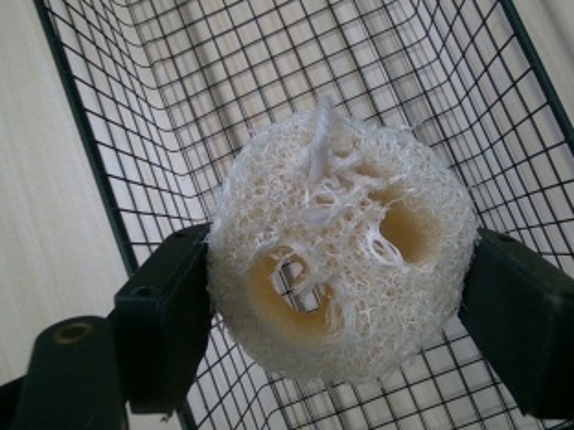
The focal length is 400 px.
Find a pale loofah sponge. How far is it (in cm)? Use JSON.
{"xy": [344, 225], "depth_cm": 7.3}
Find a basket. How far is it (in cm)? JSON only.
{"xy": [184, 72], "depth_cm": 22.0}
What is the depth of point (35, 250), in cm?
22.6
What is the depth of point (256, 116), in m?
0.21
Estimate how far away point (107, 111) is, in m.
0.22
